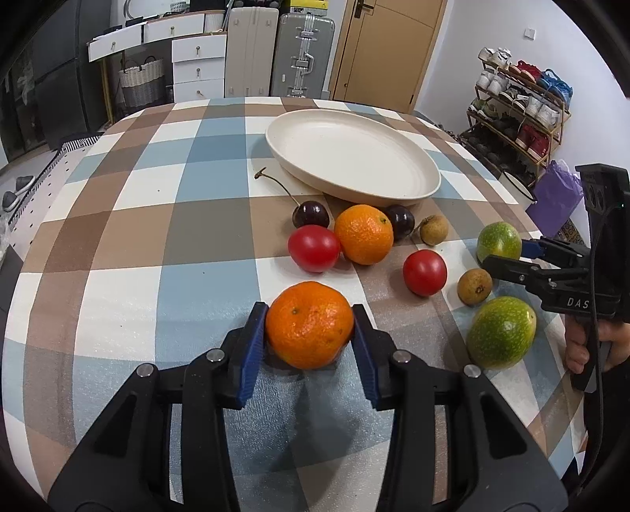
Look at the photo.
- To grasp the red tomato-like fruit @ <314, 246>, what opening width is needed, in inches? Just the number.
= 1.6
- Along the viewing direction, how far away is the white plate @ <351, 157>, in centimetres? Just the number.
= 35.4
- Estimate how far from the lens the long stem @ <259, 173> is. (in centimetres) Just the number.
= 29.5
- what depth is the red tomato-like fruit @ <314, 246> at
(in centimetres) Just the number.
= 19.3
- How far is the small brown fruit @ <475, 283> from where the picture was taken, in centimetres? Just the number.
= 19.8
